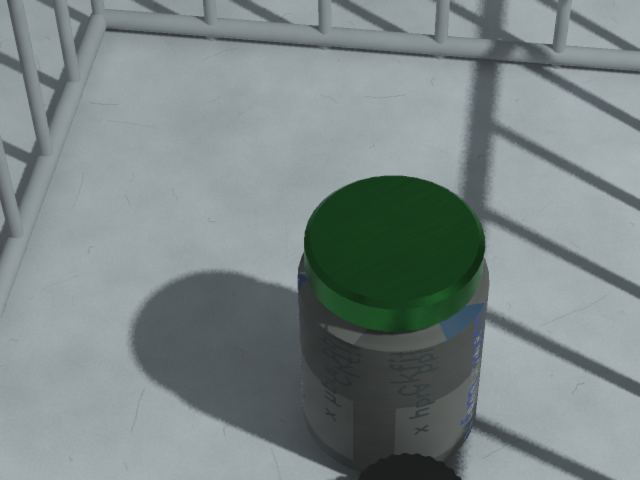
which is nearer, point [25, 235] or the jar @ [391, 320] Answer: jar @ [391, 320]
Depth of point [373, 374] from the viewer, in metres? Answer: 0.495
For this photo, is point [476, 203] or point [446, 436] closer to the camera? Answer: point [446, 436]
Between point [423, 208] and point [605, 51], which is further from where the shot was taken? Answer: point [605, 51]
